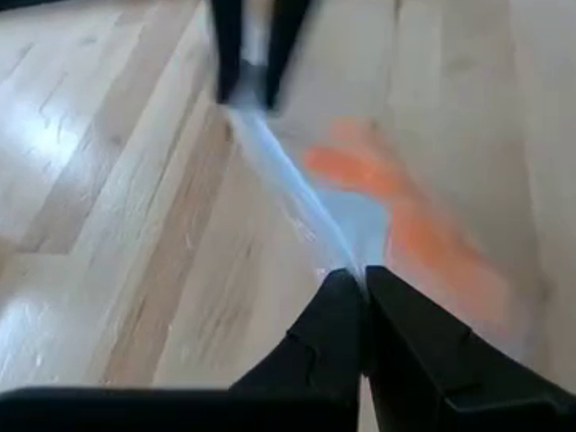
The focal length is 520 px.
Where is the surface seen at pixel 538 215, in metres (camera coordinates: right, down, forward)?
(0.124, 0.000, 0.250)

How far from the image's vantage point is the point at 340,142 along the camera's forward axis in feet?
1.04

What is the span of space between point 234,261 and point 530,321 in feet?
0.50

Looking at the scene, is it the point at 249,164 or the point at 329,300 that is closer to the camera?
the point at 329,300

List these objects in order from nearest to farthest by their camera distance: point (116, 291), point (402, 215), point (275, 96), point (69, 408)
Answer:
point (69, 408), point (275, 96), point (402, 215), point (116, 291)

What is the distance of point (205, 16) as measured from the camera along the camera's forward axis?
46.1cm

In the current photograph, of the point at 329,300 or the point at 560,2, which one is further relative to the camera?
the point at 560,2

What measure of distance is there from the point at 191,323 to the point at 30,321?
10.3 centimetres

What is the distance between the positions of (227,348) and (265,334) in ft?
0.07

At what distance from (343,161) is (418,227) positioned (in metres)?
0.07

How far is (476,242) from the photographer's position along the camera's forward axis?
250 millimetres

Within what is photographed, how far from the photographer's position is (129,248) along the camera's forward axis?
12.36 inches

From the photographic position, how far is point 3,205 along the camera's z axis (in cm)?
37.2

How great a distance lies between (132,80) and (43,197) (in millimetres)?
125

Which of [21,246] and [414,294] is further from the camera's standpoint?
[21,246]

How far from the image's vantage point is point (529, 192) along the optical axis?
0.848ft

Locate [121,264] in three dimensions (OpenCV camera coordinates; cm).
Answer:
(-9.8, 2.8, 30.8)

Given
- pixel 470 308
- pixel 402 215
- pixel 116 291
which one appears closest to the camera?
pixel 470 308

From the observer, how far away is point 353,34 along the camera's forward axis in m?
0.38

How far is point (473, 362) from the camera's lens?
0.06 m

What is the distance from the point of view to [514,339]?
0.22 m

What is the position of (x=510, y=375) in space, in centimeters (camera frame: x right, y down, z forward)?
(2.7, 1.9, 6.1)

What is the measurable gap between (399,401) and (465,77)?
0.949 feet
